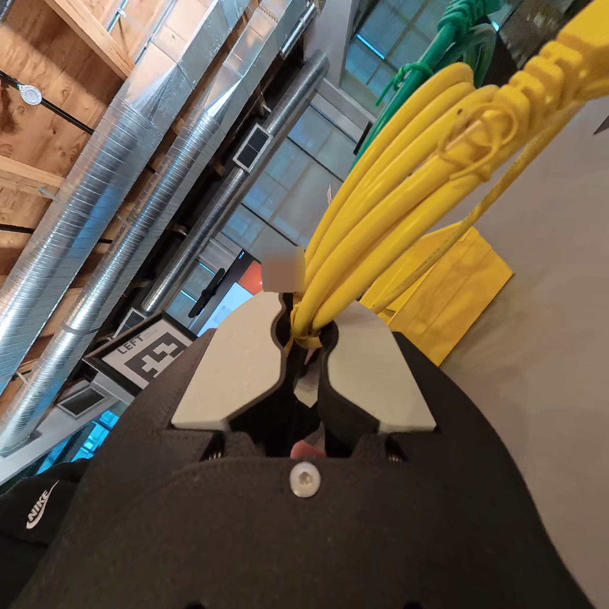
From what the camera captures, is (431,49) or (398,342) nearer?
(398,342)

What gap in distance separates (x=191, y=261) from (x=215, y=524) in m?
5.116

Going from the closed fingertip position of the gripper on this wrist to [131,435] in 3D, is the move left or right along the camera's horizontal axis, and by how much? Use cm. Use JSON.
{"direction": "left", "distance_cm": 4.1}

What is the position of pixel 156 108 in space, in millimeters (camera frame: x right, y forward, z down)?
(-1295, 2236, -1720)

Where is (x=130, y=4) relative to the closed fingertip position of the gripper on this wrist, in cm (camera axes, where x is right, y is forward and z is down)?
(-147.9, 202.9, -253.7)

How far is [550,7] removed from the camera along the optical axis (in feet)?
11.682

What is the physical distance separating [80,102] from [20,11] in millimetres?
645

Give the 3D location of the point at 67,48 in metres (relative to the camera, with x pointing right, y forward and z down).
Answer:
(-1.853, 1.997, -2.002)

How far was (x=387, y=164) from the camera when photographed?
0.067 metres

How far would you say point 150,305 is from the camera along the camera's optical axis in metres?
4.576

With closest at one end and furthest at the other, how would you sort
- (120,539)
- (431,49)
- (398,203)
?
(120,539), (398,203), (431,49)

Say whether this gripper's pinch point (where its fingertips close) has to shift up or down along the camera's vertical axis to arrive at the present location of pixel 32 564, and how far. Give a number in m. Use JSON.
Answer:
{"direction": "down", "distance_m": 0.279}

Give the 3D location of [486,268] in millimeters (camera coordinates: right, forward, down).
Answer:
(247, 346, -49)

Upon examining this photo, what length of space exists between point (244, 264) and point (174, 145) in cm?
160.0

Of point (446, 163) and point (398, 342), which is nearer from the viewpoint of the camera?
point (446, 163)

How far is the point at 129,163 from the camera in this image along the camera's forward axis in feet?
7.795

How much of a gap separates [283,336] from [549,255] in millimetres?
394

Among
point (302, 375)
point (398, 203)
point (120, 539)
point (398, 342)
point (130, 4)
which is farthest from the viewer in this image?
point (130, 4)

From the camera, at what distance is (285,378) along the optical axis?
0.076 m

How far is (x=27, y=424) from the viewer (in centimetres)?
347.0

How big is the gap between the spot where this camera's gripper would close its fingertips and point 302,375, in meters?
0.095

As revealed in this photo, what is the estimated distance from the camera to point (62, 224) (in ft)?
7.499

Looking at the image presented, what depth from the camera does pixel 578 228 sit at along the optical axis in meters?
0.311

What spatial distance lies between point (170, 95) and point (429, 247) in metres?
2.914

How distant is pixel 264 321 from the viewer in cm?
9.6

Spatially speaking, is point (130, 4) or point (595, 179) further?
point (130, 4)

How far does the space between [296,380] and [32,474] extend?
6.204 metres
